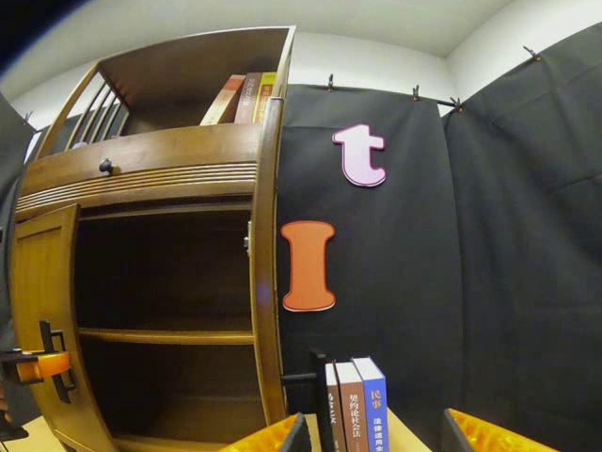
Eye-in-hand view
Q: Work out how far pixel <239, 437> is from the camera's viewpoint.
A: approximately 52.3 cm
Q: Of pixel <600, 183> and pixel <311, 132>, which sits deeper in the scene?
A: pixel <311, 132>
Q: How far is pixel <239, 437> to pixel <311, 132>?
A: approximately 112.3 cm
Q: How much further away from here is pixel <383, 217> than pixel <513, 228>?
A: approximately 24.0 cm
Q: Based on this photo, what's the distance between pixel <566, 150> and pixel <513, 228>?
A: approximately 35.1 cm
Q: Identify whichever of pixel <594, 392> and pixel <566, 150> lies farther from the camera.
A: pixel <566, 150>
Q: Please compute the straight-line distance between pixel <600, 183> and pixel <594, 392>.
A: approximately 61.9 cm
